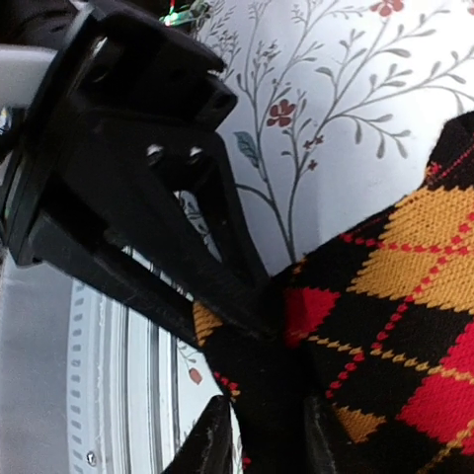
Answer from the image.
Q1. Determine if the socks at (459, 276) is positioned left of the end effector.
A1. No

